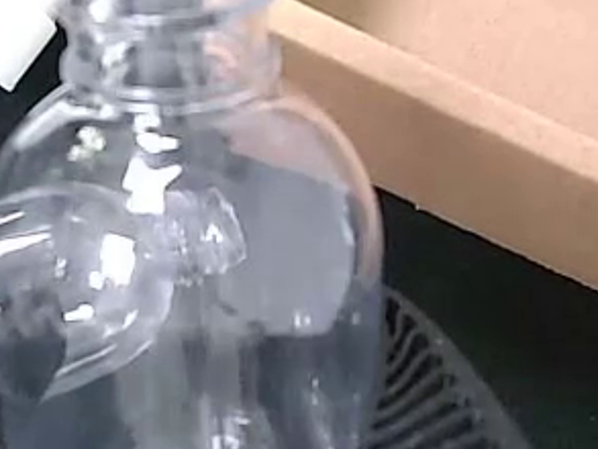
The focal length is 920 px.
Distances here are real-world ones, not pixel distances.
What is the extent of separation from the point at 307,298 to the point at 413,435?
0.019m

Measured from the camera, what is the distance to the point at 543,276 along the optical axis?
0.662 feet

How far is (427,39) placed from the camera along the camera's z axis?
20.8cm

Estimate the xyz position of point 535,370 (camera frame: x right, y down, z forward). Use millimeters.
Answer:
(49, 30, 198)

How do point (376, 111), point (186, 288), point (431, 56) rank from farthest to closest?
point (431, 56) → point (376, 111) → point (186, 288)

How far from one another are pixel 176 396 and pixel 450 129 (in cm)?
7.0

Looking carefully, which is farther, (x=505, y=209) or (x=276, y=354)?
(x=505, y=209)

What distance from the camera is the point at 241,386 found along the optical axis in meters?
0.105

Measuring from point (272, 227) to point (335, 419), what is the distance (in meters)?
0.024

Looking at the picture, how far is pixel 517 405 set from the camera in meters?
0.196

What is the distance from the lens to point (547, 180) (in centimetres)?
15.3

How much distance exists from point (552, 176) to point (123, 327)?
8.0 centimetres

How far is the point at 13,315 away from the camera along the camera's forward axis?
4.11 inches

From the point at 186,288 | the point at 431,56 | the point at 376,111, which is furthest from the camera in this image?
the point at 431,56

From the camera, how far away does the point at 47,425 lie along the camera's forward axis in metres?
0.104

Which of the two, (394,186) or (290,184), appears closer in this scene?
(290,184)

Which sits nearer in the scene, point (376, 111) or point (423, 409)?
point (423, 409)

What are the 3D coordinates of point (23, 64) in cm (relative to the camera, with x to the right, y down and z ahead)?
(-5.5, -3.2, 18.0)

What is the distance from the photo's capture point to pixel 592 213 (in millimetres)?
157

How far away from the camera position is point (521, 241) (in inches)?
7.23

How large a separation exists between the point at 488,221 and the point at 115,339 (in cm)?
10.0

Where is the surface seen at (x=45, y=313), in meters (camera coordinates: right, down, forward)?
(-0.028, 0.010, 0.103)
